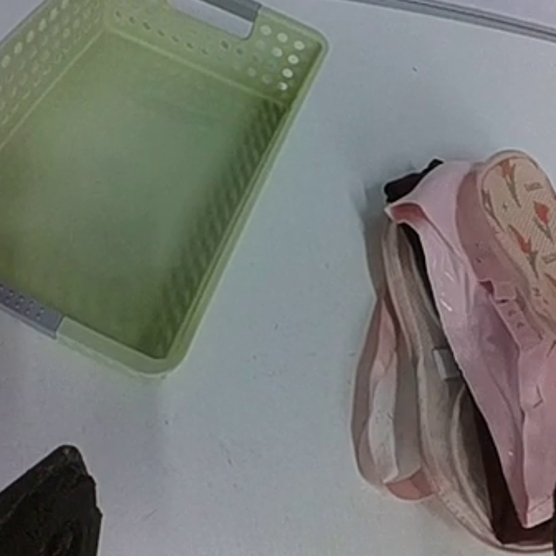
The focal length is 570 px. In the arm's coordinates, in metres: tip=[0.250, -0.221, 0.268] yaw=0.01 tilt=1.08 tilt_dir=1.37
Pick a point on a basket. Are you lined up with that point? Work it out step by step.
Basket: pixel (123, 172)
Going straight down, the gripper lands at: (173, 511)
Gap right in the image ≈ -0.067 m
Gap up in the image ≈ 0.233 m
Image right, in the arm's axes = (cos(yaw), sin(yaw)) = (cos(0.01), sin(0.01)) = (1.000, 0.010)
Image up, in the arm's axes = (-sin(yaw), cos(yaw)) = (-0.010, 1.000)
Move = gap right × image right + gap up × image up = -0.067 × (1.000, 0.010) + 0.233 × (-0.010, 1.000) = (-0.069, 0.232) m
Goal = tip + move = (0.250, -0.221) + (-0.069, 0.232) = (0.181, 0.011) m
Length of the move = √((-0.069)² + 0.232²) = 0.242 m
Lined up (within 0.02 m)? 0.242 ≥ 0.02, so no
